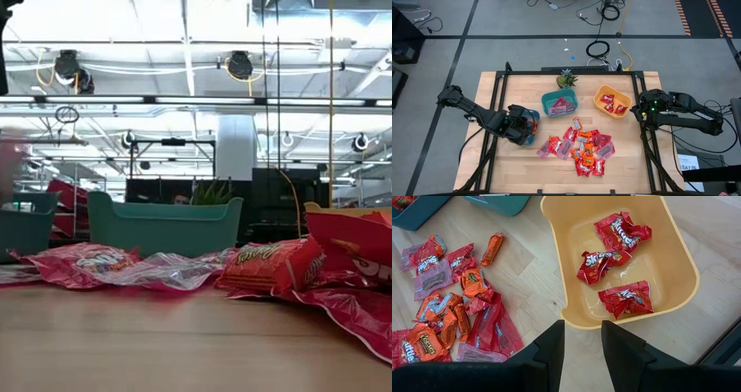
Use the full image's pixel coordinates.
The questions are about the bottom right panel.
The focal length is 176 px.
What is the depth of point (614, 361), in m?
0.083
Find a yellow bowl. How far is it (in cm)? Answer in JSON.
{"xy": [675, 266], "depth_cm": 19.7}
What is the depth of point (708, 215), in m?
0.246
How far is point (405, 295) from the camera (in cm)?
41.3
